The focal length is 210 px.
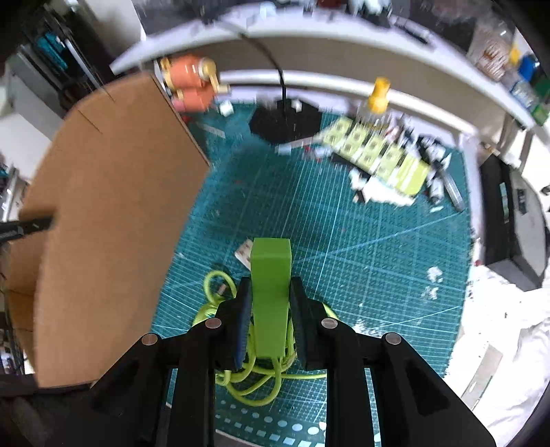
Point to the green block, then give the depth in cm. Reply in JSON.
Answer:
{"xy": [270, 292], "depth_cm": 12.0}

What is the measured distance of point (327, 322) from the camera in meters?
0.077

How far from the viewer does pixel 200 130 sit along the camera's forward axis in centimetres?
28.8

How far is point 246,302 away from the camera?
0.098 meters

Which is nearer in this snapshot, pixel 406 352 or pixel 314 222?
pixel 406 352

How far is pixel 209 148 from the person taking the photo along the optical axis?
0.273 metres

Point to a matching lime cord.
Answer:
[254, 374]

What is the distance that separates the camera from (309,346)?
0.227 feet

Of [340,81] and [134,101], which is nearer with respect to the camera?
[134,101]

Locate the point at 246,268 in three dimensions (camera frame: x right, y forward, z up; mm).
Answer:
(-24, 214, -39)

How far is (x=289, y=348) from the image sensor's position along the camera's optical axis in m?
0.162

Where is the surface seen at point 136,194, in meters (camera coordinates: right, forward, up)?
(-0.120, 0.160, 0.032)

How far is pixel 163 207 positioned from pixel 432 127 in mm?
389

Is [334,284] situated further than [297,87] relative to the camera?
No

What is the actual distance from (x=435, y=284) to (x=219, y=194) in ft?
0.885

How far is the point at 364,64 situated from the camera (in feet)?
0.692

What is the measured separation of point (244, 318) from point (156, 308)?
0.192 m

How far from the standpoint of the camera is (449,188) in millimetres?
181

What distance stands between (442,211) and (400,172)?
7.3 centimetres
